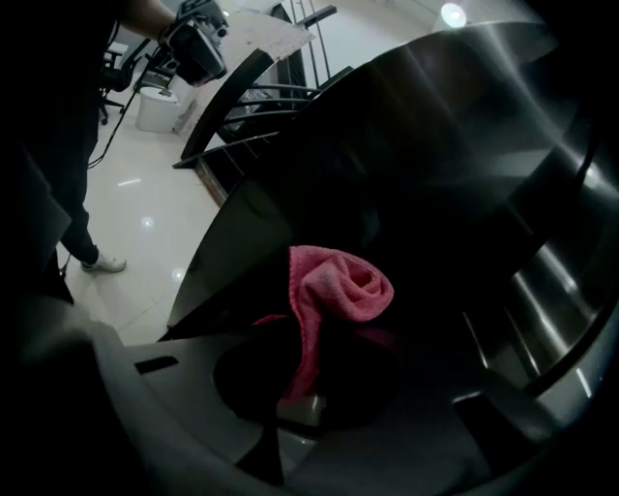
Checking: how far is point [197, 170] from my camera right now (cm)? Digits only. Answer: 111.4
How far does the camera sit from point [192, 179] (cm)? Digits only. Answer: 107.2
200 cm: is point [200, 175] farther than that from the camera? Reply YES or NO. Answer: NO
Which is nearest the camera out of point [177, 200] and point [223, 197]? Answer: point [177, 200]
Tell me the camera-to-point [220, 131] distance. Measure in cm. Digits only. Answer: 176.4
